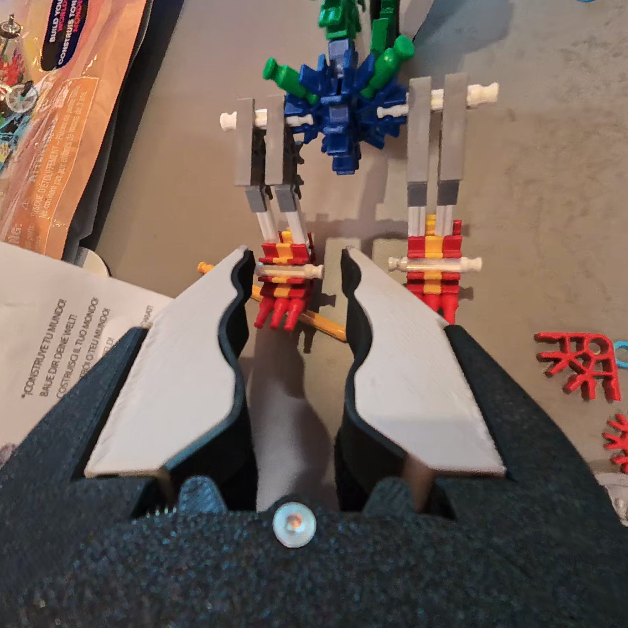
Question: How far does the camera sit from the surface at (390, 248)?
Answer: 16.9 cm

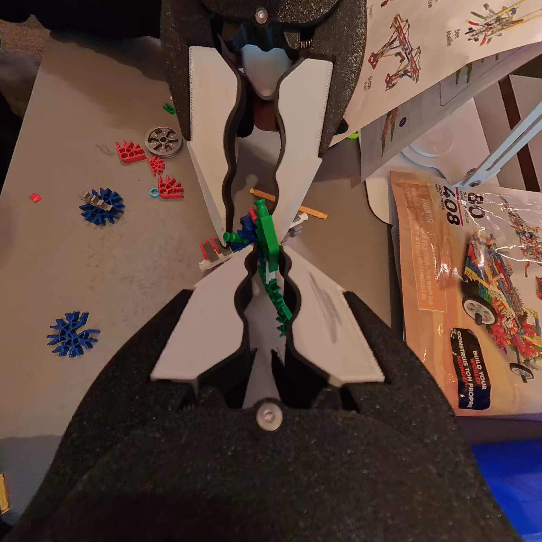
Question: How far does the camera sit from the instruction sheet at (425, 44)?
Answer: 12.7 cm

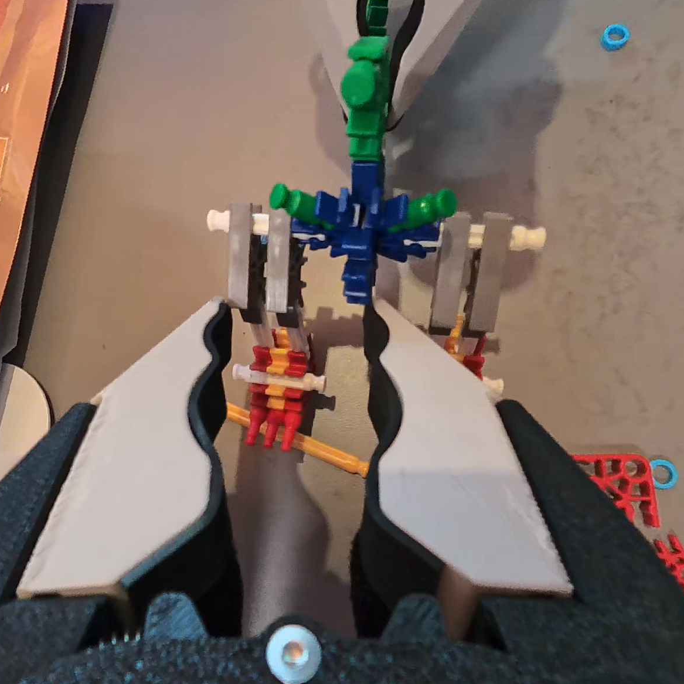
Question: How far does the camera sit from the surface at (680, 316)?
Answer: 18.0 cm

